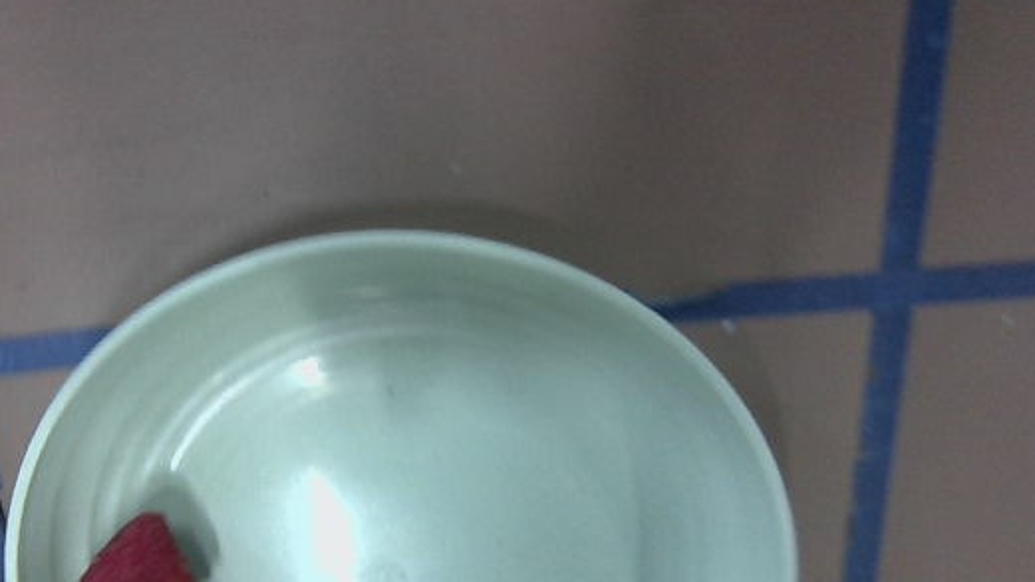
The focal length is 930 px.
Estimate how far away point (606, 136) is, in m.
0.21
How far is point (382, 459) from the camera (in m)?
0.24
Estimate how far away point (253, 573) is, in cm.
25.0
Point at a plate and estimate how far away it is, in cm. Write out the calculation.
Position in the image: (447, 465)
Endpoints: (6, 566), (797, 566)
Apparent size = 797 − 6 = 791 px
Actual size ≈ 19.1 cm
Distance from the camera = focal length × actual size ÷ apparent size = 930 × 19.1 ÷ 791 = 22.5 cm
